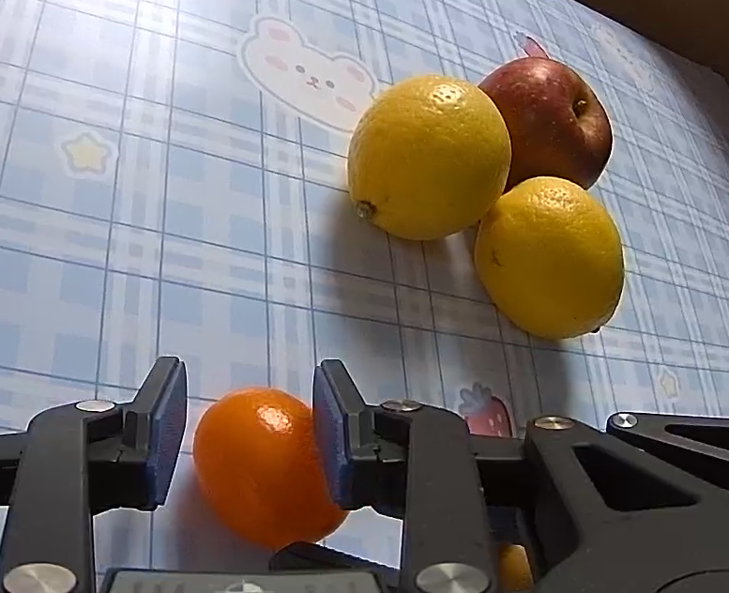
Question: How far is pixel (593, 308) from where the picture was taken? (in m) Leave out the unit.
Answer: 0.252

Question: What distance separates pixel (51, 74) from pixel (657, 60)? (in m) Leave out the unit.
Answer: 0.508

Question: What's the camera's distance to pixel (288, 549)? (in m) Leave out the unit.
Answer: 0.153

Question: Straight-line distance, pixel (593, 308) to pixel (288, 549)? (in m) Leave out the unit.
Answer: 0.151

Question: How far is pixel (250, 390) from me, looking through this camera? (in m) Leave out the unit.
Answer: 0.173

